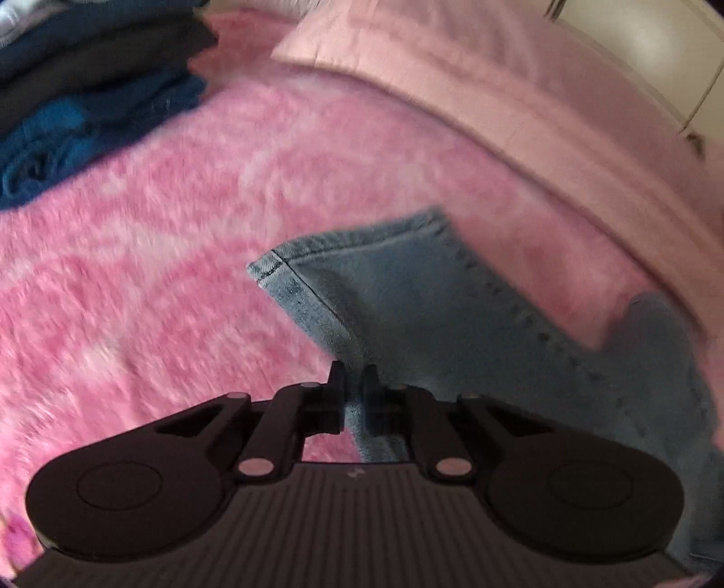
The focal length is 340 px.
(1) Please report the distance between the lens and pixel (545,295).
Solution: 250 mm
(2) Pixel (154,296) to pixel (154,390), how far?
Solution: 55 mm
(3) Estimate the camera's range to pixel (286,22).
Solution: 437 mm
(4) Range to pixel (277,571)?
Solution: 35 mm
